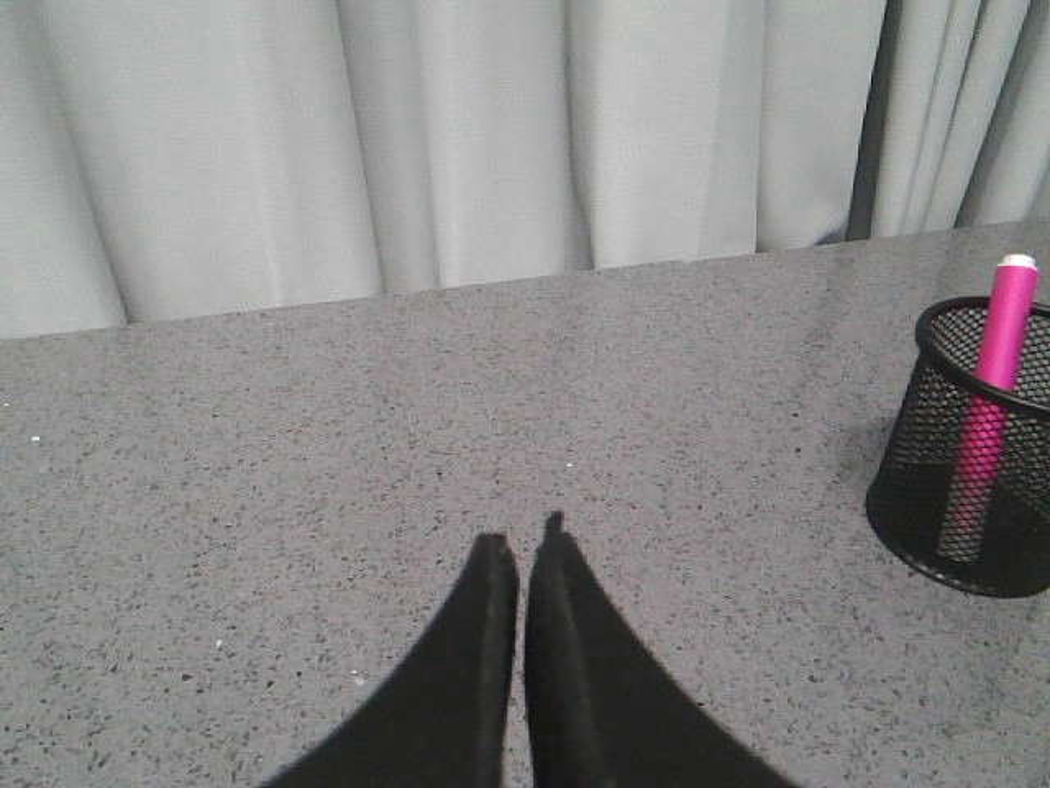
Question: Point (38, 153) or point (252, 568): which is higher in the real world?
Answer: point (38, 153)

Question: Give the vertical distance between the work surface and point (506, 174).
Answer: 77 millimeters

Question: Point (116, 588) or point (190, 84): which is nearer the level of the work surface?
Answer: point (116, 588)

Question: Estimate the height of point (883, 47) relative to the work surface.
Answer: 135 millimeters

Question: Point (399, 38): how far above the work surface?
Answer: 159 millimeters

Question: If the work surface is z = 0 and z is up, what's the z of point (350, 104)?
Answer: 126 millimeters

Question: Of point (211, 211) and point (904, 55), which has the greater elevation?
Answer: point (904, 55)

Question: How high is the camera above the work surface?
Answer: 265 millimeters

